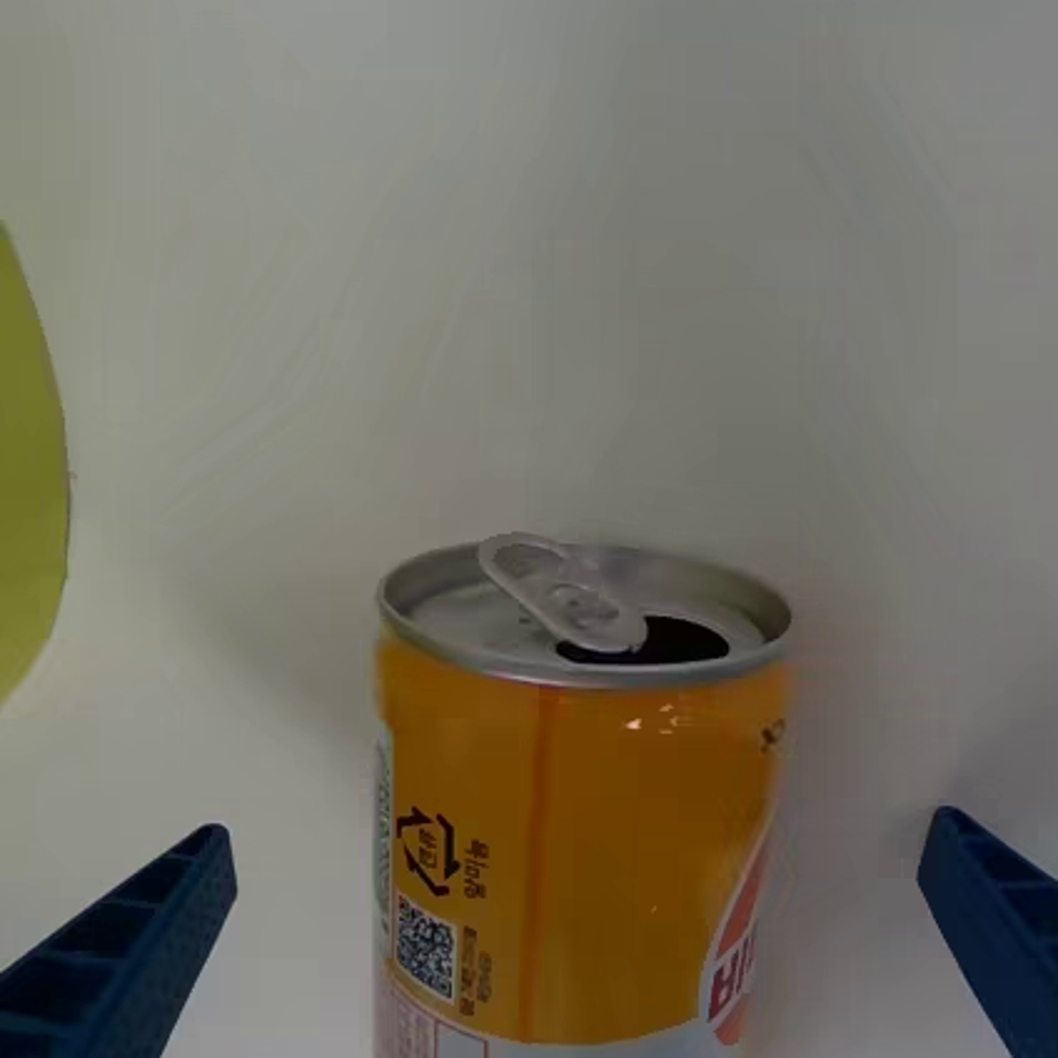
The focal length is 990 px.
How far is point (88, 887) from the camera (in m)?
0.22
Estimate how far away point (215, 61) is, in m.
0.16
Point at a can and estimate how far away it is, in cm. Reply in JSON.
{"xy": [582, 934], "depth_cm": 10.6}
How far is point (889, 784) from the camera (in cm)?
14.0
